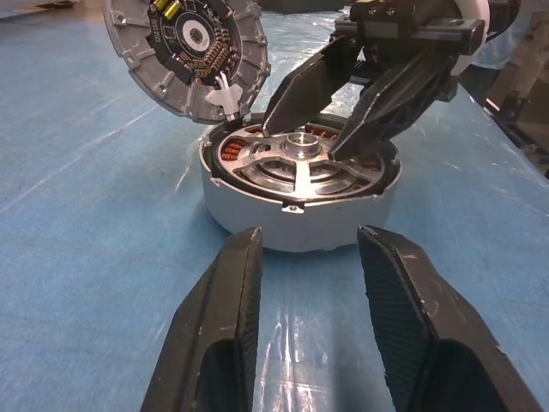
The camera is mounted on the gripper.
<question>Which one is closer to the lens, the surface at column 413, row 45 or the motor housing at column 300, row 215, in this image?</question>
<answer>The motor housing at column 300, row 215</answer>
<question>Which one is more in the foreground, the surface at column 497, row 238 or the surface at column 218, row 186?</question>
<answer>The surface at column 218, row 186</answer>
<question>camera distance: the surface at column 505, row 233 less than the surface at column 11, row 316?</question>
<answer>No</answer>
